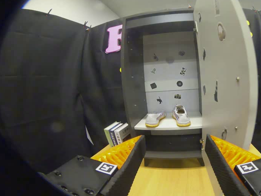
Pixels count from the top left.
Query: Say the depth of pixel (x=164, y=37). In inches, please.
Result: About 27.5 inches from the camera.
Query: What depth does the camera see pixel (x=185, y=149) at? In inches, please.
Result: Approximately 24.4 inches.
Query: Quick sanity check: pixel (x=151, y=149) more than 43 inches out from the camera? (yes/no)
Result: no
